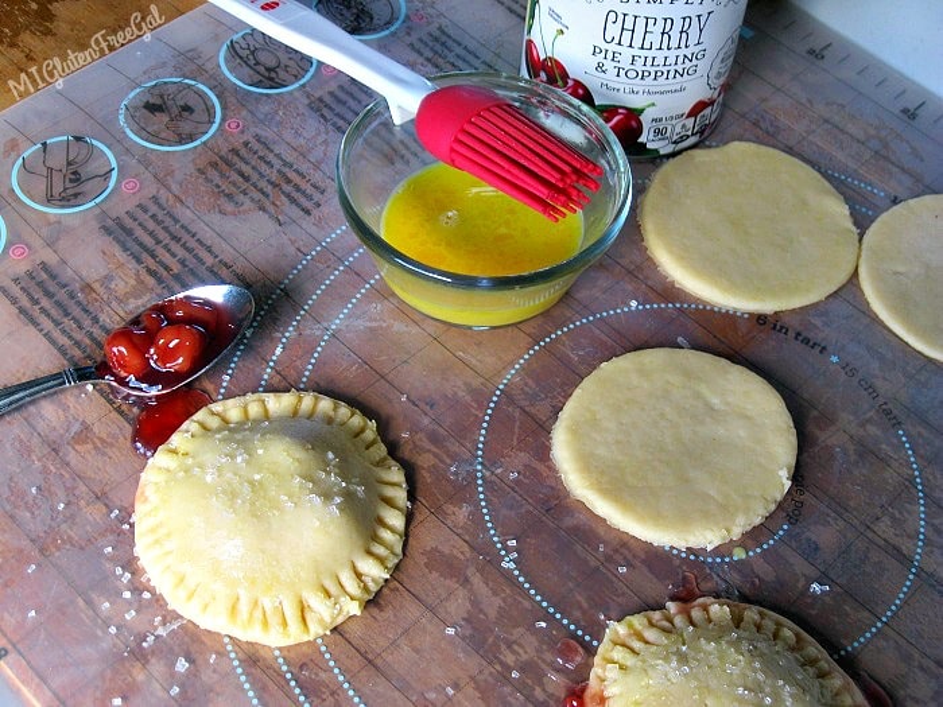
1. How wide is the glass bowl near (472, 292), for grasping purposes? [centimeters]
The real-world width of the glass bowl near (472, 292) is close to 10.7 centimeters.
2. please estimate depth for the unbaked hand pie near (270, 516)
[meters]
The camera sees the unbaked hand pie near (270, 516) at a depth of 0.477 meters.
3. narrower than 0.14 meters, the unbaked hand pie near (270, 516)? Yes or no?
yes
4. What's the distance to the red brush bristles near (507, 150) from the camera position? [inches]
Seen from the camera, the red brush bristles near (507, 150) lies at a depth of 20.0 inches.
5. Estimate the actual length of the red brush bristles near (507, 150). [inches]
At its longest, the red brush bristles near (507, 150) measures roughly 2.7 inches.
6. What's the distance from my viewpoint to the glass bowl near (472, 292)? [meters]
In camera coordinates, the glass bowl near (472, 292) has a depth of 0.509 meters.
